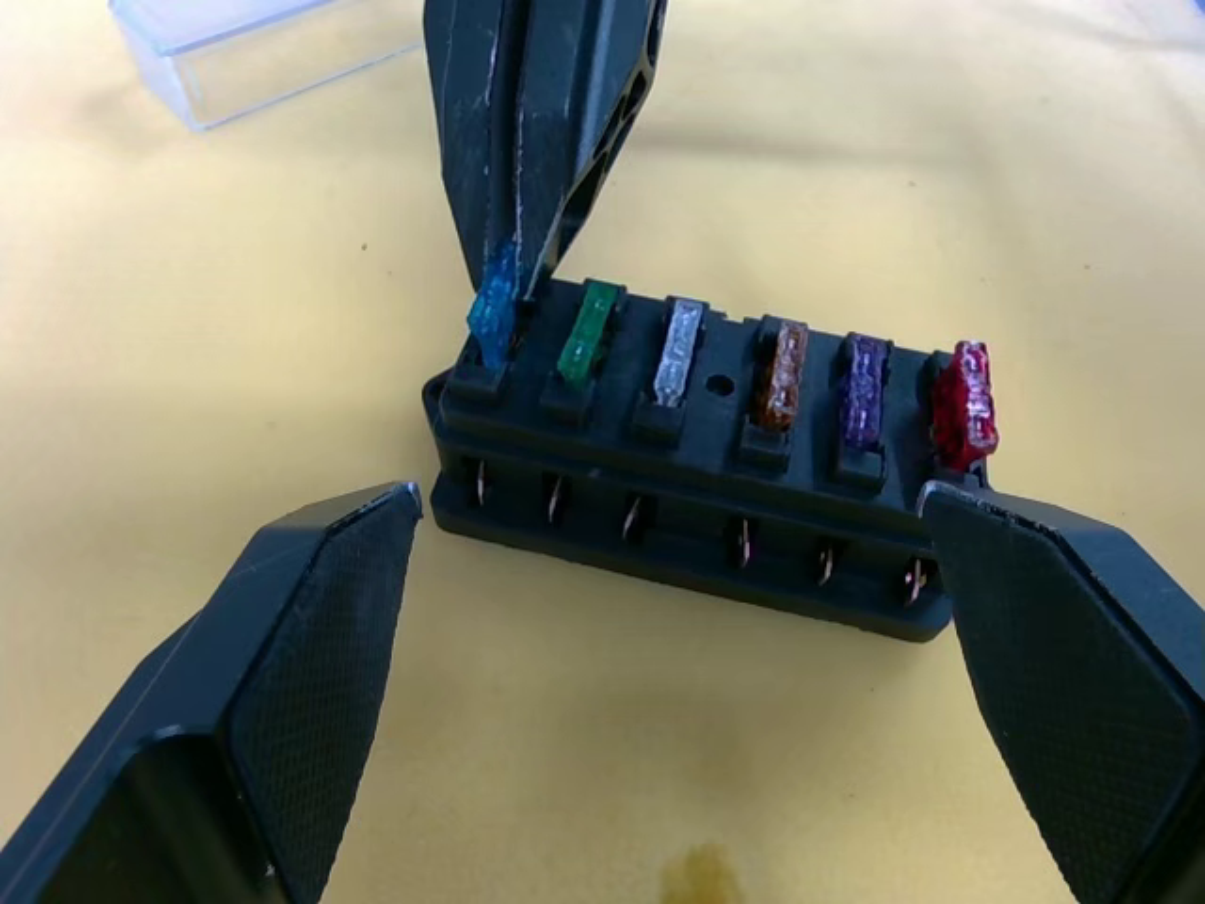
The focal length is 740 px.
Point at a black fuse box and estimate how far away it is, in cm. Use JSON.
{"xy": [691, 498], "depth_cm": 12.0}
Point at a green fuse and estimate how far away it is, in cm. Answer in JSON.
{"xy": [578, 353], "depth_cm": 11.9}
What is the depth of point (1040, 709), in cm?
7.5
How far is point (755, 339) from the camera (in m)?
0.132
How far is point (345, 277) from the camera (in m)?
0.175
